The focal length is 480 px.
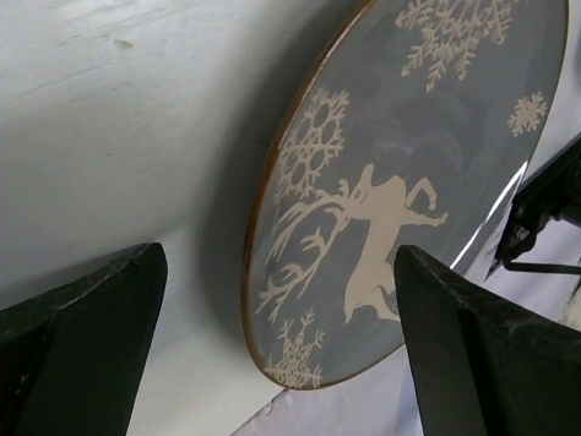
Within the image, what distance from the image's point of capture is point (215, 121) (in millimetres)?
143

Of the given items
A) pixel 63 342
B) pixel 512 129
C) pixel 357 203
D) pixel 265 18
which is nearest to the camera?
pixel 63 342

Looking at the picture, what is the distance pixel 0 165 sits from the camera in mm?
109

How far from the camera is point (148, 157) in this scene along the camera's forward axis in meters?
0.134

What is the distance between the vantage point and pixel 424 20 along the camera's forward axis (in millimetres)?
168

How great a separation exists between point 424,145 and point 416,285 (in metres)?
0.116

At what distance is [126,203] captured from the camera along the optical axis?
5.39 inches

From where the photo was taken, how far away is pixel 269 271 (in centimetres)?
17.2

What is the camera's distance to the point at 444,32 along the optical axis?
183 mm

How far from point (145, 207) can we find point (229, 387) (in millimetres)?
115

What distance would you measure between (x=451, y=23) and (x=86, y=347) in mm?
167

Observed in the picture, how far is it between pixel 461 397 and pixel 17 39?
4.47 inches

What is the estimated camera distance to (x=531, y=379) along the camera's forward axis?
0.062 meters

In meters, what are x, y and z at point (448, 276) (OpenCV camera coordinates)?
(0.037, 0.014, 0.112)

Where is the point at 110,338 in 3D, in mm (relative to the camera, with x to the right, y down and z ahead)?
(-41, 28, 111)

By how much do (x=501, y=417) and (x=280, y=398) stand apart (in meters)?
0.207

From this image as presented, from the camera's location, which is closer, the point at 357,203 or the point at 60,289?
the point at 60,289

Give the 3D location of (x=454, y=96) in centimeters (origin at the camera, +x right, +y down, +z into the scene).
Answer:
(7.5, -5.6, 21.8)

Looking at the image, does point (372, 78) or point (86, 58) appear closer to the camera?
point (86, 58)

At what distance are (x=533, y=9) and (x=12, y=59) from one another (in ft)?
0.702

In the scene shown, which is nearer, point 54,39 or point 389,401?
point 54,39

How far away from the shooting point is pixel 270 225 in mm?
158

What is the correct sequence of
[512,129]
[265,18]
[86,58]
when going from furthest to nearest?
[512,129] → [265,18] → [86,58]
